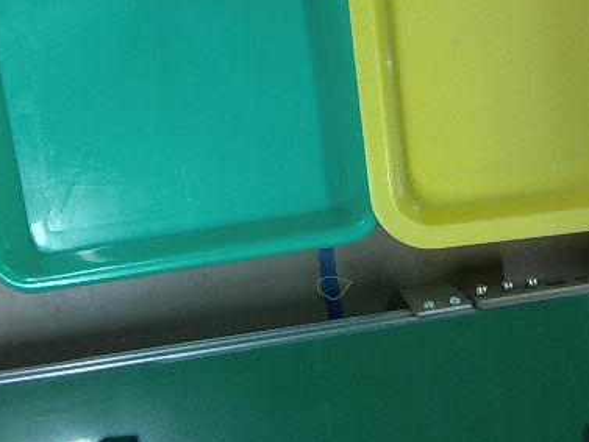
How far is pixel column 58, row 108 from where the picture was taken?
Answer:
45.9 centimeters
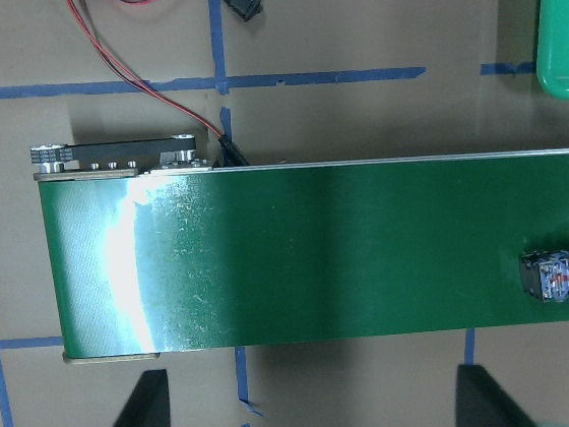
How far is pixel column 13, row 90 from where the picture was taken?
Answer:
40.3 centimeters
